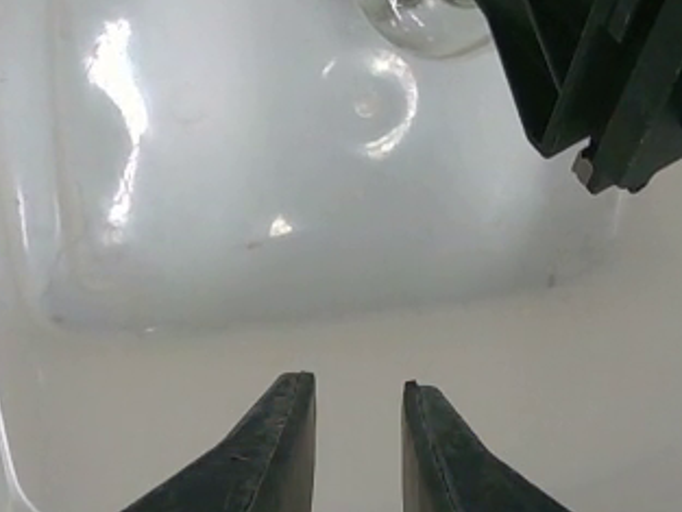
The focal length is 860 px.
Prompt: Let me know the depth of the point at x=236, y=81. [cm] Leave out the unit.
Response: 33.6

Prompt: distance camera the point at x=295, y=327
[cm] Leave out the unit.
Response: 37.4

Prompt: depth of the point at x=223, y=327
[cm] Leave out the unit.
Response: 36.1

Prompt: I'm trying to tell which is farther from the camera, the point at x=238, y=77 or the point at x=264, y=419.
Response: point at x=238, y=77

